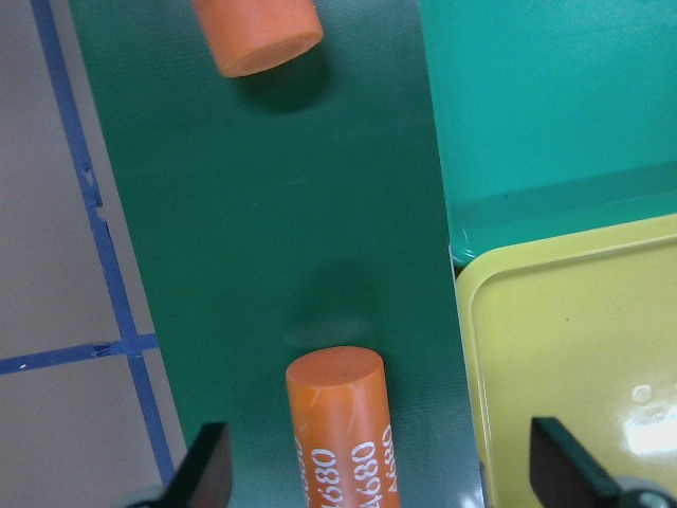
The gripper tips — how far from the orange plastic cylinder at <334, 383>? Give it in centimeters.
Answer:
4.6 cm
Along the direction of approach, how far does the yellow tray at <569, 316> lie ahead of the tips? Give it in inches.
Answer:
6.7 in
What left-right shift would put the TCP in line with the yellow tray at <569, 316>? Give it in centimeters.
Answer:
Right by 14.0 cm
